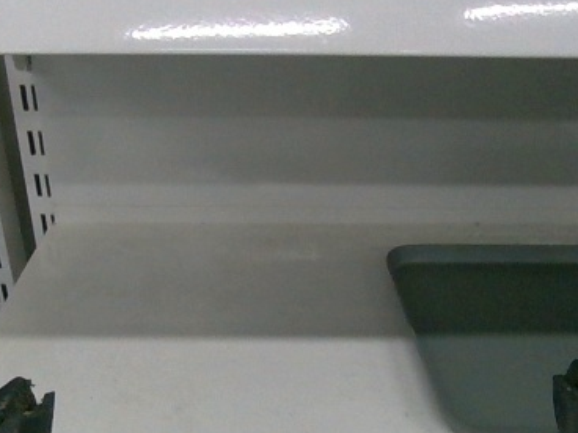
> Is the distance from the camera to pixel column 198, row 374 smaller than the distance from the camera to pixel column 11, row 0? Answer in JSON.
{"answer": false}
> quick q: pixel column 223, row 228 under 1000 millimeters from the cam? Answer in JSON.
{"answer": true}
> Which object, pixel column 402, row 338 or pixel column 506, row 11, has more distance to the camera? Answer in JSON.
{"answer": "pixel column 402, row 338"}
> please estimate depth for pixel column 137, row 281
[mm] A rough figure will do. Answer in JSON.
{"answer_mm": 591}
> Work out how far pixel column 321, row 256 is from the camera's viewpoint. [mm] A rough figure will do. Answer in JSON.
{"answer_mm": 646}
